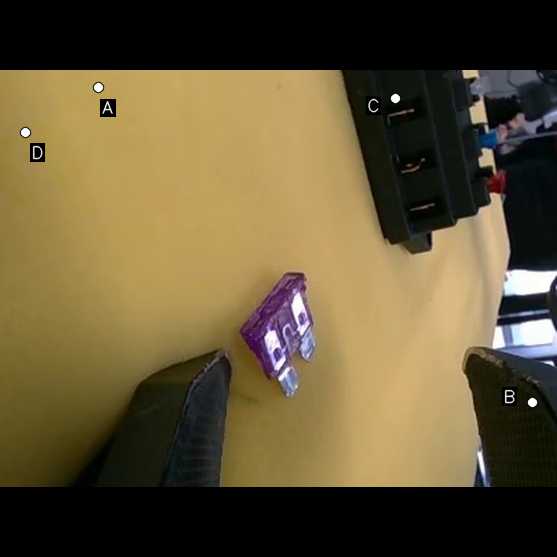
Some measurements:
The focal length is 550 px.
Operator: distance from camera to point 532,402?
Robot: ~70 mm
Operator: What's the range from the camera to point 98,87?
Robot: ~81 mm
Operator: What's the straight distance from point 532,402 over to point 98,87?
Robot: ~74 mm
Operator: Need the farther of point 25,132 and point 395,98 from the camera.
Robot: point 395,98
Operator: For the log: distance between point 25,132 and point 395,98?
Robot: ~125 mm
